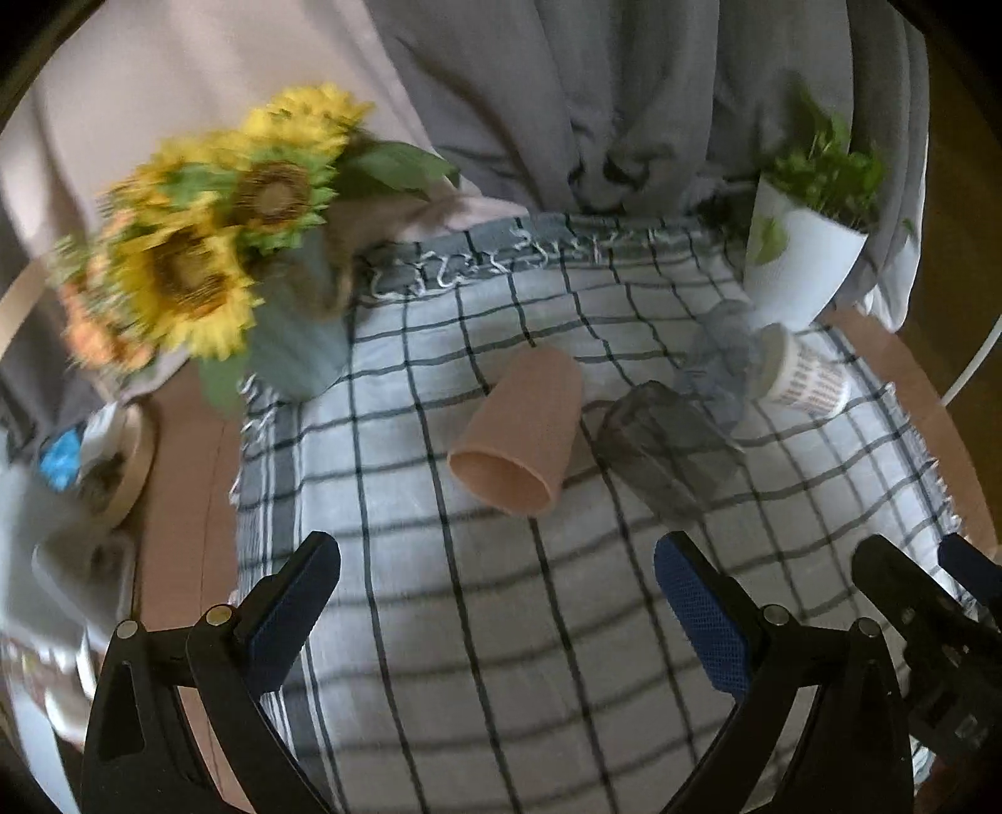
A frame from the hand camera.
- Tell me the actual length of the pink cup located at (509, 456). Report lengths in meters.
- 0.119m
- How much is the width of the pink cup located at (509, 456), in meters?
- 0.065m
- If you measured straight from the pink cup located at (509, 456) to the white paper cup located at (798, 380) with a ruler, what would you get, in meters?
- 0.256m
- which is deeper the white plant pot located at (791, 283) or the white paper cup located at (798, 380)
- the white plant pot
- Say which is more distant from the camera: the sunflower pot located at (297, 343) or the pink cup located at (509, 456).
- the sunflower pot
